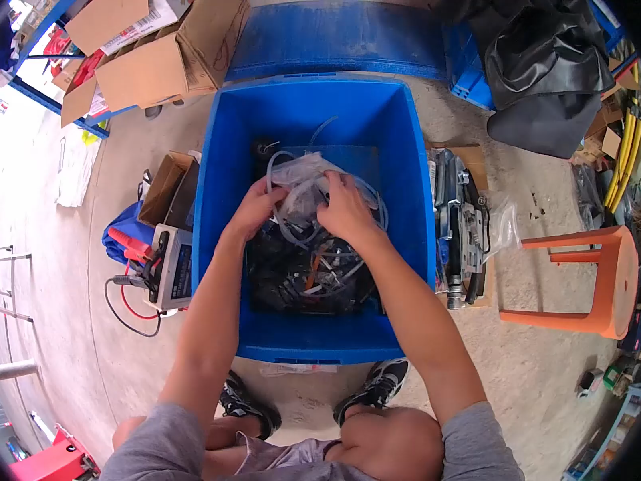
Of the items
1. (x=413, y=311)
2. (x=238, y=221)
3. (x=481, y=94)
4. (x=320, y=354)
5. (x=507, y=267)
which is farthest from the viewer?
(x=507, y=267)

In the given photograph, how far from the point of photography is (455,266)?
57.7cm

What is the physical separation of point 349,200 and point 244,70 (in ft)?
1.793

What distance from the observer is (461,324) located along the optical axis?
2.177ft

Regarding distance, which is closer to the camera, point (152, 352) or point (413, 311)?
point (413, 311)

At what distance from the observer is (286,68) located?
57.8cm

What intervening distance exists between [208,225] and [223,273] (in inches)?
4.33

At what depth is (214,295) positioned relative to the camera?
345mm

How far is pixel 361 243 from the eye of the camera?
14.69 inches

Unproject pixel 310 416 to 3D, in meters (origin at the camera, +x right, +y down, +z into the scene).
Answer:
(-0.023, 0.559, 0.638)

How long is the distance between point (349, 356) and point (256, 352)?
15.4cm

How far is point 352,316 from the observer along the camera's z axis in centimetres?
63.0

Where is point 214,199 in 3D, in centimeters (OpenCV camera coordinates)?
(-20.8, -8.1, 45.0)

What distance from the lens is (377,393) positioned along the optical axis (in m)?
0.549

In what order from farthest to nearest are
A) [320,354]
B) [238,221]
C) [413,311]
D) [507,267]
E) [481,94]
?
[507,267] > [481,94] > [238,221] > [320,354] > [413,311]

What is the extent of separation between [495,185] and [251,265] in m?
0.873

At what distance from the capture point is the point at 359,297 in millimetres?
631

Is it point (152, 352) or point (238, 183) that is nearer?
point (238, 183)

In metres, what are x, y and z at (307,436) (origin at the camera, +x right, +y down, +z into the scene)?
(-0.033, 0.644, 0.625)

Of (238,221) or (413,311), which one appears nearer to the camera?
(413,311)

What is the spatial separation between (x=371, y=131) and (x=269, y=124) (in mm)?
278

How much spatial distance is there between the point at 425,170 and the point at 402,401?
708 millimetres

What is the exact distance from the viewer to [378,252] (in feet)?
1.169
